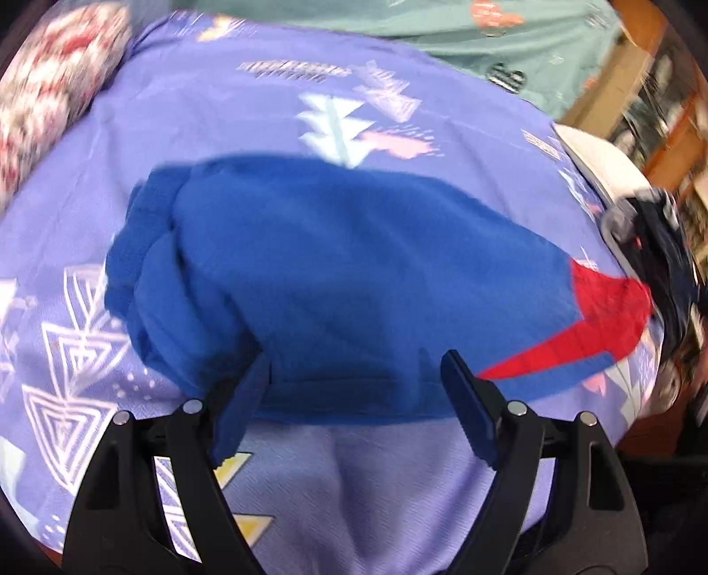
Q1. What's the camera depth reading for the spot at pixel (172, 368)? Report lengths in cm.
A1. 10.9 cm

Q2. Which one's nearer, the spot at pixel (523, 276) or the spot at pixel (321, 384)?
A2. the spot at pixel (321, 384)

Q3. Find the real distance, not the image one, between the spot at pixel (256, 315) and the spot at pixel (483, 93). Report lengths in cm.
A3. 68.6 cm

